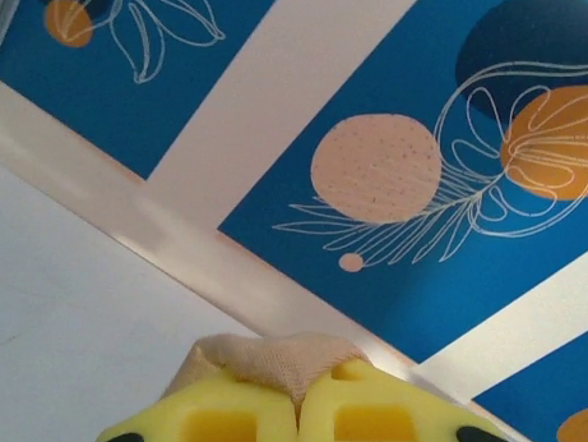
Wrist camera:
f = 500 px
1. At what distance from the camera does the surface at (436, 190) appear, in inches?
around 26.6 inches
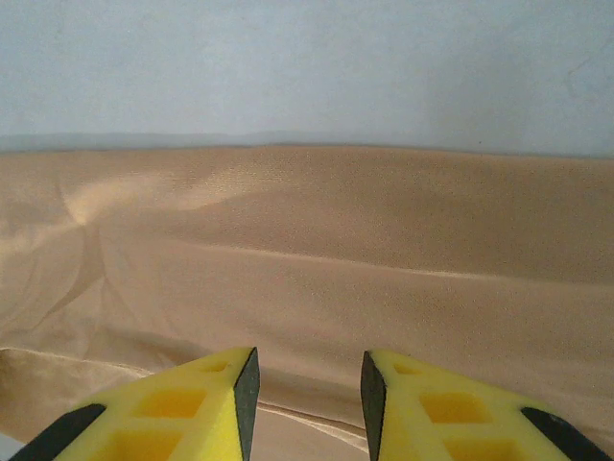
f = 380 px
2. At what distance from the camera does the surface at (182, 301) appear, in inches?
around 6.9 inches
